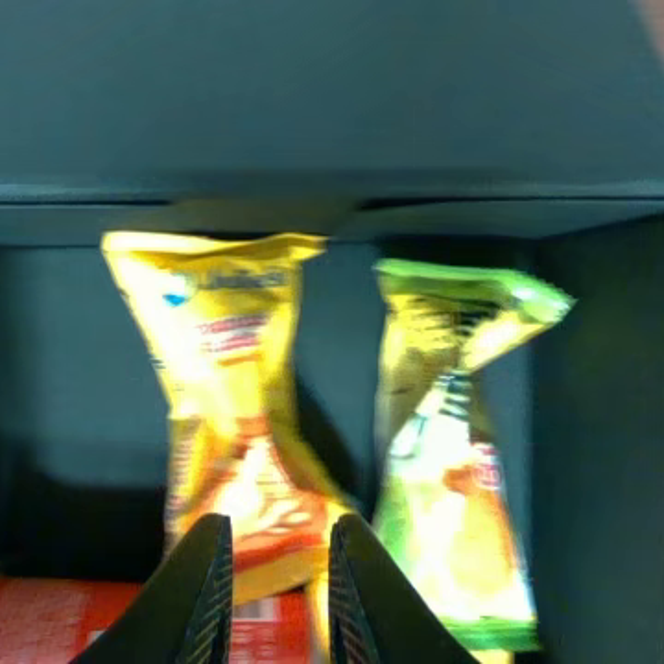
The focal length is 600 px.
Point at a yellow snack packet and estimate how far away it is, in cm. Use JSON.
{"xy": [209, 288], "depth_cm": 16.7}
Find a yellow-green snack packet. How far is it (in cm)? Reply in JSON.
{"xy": [467, 312], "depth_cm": 16.9}
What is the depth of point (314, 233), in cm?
17.6
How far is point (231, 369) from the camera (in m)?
0.167
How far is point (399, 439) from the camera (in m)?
0.175
